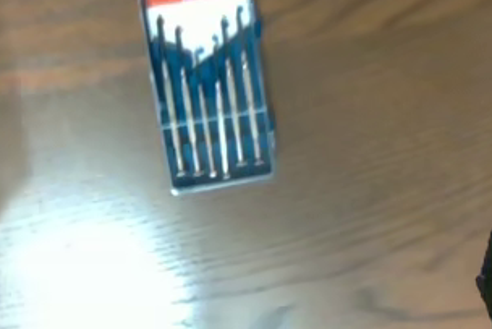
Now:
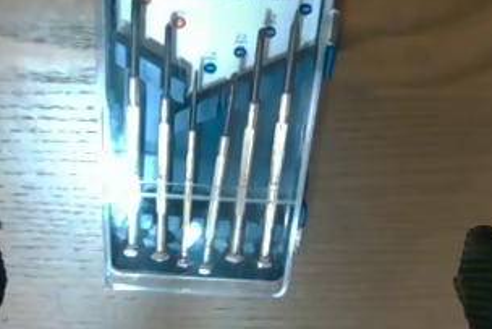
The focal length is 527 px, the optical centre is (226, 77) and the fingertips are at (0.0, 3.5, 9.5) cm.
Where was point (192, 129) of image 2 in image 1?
[200, 84]
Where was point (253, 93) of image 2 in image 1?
[226, 59]
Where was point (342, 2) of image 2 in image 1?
out of view
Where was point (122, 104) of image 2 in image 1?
[161, 80]
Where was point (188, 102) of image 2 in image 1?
[194, 71]
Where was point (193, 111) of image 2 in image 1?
[198, 74]
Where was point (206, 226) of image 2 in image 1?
[220, 145]
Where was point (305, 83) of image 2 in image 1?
[250, 47]
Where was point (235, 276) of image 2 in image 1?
[245, 176]
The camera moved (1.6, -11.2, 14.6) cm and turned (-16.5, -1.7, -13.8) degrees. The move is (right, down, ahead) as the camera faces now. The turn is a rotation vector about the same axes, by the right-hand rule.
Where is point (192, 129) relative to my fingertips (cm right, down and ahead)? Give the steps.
Match in image 1: (200, 84)
Lens distortion: small
Without the rotation = (200, 84) rotated by (16.5, 1.7, 13.8) degrees = (233, -75)
Disparity in y = -75 - 129 = -204 px
Pixels from centre = -75 - 77 = -152 px
Depth = (focal length · move down - pixels from centre · move ahead) / disparity = (527 · (-11.2) - (-152) · 14.6) / (-204) = (-5902.4 - (-2219.2)) / (-204) = -3683.2 / (-204) = 18.1 cm
Right of the camera = (x - centre x) · depth / focal length = (192 - 226) · 18.1 / 527 = -1.2 cm
Down from the camera = (y - centre y) · depth / focal length = (129 - 77) · 18.1 / 527 = 1.8 cm
Offset = (right, down, depth) - fingertips = (-1.2, 1.8, 18.1) - (0.0, 3.5, 9.5) = (-1.2, -1.7, 8.6) cm
Between the fingers? no
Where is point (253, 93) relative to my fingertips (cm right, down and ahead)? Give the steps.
Match in image 1: (226, 59)
Lens distortion: small
Without the rotation = (226, 59) rotated by (16.5, 1.7, 13.8) degrees = (266, -95)
Disparity in y = -95 - 93 = -188 px
Pixels from centre = -95 - 77 = -172 px
Depth = (focal length · move down - pixels from centre · move ahead) / disparity = (527 · (-11.2) - (-172) · 14.6) / (-188) = (-5902.4 - (-2511.2)) / (-188) = -3391.2 / (-188) = 18.0 cm
Right of the camera = (x - centre x) · depth / focal length = (253 - 226) · 18.0 / 527 = 0.9 cm
Down from the camera = (y - centre y) · depth / focal length = (93 - 77) · 18.0 / 527 = 0.5 cm
Offset = (right, down, depth) - fingertips = (0.9, 0.5, 18.0) - (0.0, 3.5, 9.5) = (0.9, -3.0, 8.5) cm
Between the fingers? no
